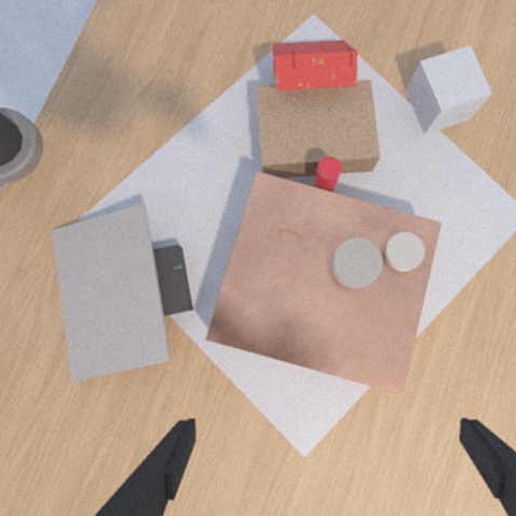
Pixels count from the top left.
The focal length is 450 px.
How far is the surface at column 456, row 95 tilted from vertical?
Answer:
90 deg
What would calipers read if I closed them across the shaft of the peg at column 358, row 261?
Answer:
5.0 cm
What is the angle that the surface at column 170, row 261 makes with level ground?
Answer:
0 deg
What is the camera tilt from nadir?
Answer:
10 deg
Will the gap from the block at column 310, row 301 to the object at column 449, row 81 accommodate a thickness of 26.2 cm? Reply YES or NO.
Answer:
NO
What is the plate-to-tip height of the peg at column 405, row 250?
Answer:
1.1 cm
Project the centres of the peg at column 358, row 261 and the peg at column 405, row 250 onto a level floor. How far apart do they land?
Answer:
5.3 cm
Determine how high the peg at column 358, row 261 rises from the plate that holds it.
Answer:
2.2 cm
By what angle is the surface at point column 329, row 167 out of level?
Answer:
0 deg
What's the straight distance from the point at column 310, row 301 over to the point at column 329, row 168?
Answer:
14.1 cm
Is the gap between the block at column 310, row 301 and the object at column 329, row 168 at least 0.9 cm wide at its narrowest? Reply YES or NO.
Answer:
NO
